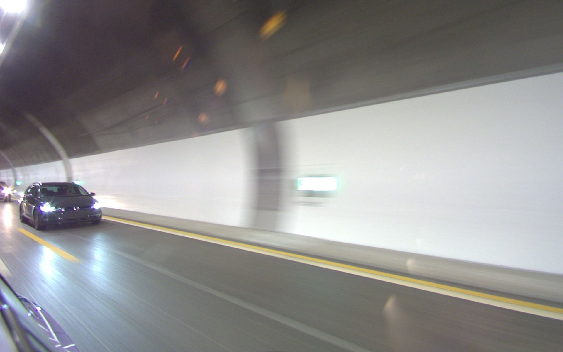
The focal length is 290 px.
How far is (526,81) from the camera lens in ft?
15.4

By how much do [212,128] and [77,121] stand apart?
36.3ft

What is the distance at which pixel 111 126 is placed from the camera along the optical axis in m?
14.4

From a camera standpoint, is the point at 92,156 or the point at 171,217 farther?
the point at 92,156

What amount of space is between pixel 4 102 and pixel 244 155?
2043cm

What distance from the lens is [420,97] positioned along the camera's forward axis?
5661 mm

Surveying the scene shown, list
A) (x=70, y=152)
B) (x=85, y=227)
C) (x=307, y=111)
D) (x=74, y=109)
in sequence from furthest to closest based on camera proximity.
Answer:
(x=70, y=152), (x=74, y=109), (x=85, y=227), (x=307, y=111)

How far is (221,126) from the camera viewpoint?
960 centimetres

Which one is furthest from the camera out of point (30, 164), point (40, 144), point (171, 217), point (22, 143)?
point (30, 164)

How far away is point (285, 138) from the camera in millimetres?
8057

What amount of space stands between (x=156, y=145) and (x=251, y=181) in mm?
5794

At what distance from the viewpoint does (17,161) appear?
31.2 meters

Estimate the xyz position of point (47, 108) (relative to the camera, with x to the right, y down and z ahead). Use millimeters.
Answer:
(-13625, -3815, 17376)

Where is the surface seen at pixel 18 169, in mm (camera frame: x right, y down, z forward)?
(-28779, -616, 32507)

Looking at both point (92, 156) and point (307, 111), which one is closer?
point (307, 111)

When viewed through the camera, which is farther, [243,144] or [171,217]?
[171,217]

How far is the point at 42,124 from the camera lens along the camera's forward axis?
19548 mm

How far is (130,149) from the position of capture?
1429 centimetres

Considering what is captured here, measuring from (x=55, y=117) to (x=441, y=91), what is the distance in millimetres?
20496

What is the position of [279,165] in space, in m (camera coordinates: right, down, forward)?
(0.07, -0.28, 8.34)

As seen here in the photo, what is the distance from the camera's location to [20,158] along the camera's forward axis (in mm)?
29874

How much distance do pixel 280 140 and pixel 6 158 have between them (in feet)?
132

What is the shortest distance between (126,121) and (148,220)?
5.36 metres
